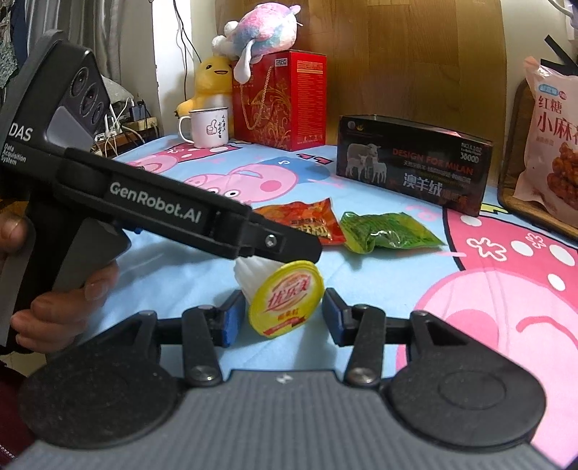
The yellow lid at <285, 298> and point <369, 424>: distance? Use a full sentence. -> In the real scene, the yellow lid at <285, 298> and point <369, 424> are separated by 8.5 centimeters, point to point.
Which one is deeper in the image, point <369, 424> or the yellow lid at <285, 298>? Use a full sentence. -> Checking the yellow lid at <285, 298> against point <369, 424>, the farther from the camera turns out to be the yellow lid at <285, 298>.
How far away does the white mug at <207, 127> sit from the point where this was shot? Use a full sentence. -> The distance from the camera to the white mug at <207, 127> is 52.5 centimeters.
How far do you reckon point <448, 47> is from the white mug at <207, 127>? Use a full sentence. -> The straight-line distance between point <448, 47> and the white mug at <207, 127> is 49.5 centimeters.
